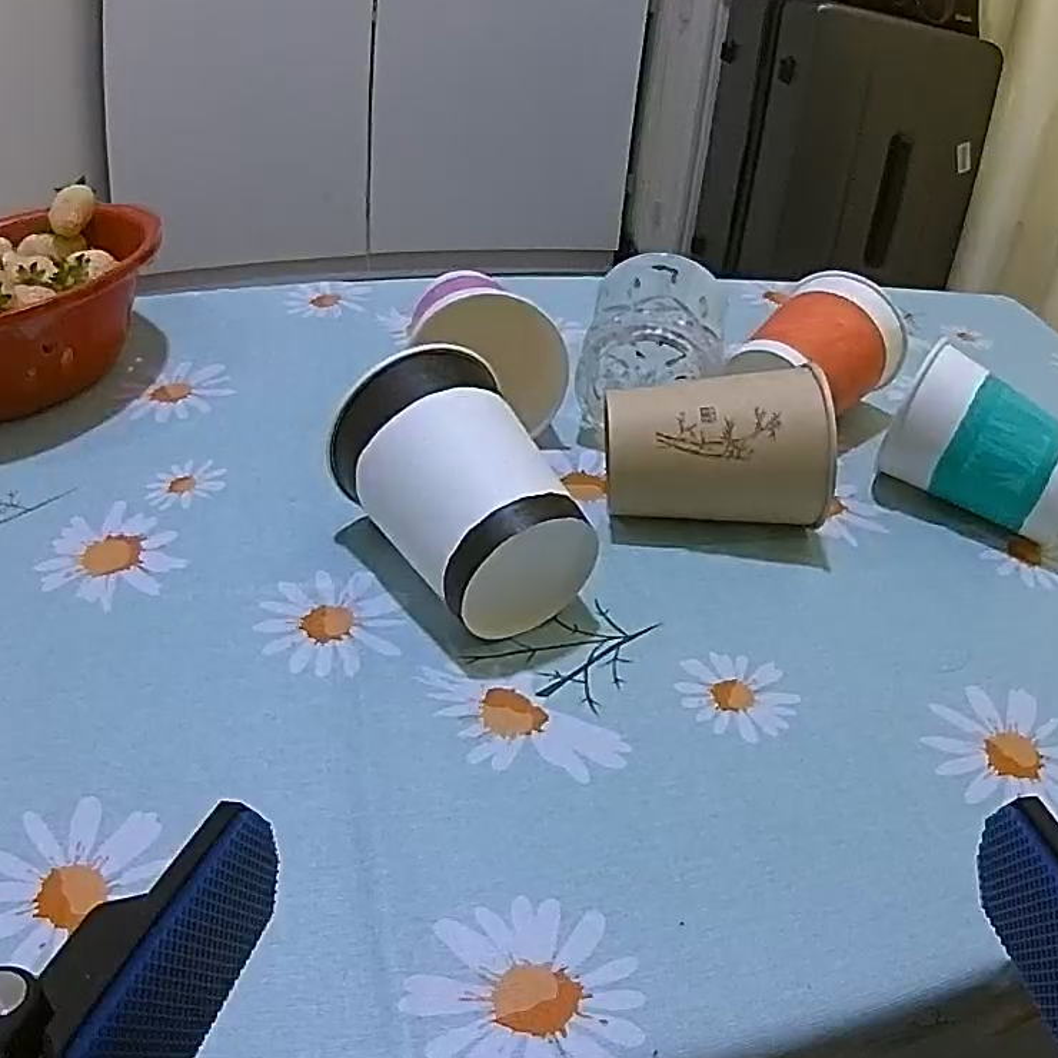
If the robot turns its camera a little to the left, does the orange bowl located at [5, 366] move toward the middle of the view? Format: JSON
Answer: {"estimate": "yes"}
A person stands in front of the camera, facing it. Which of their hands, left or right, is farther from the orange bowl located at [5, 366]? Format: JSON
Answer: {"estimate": "left"}
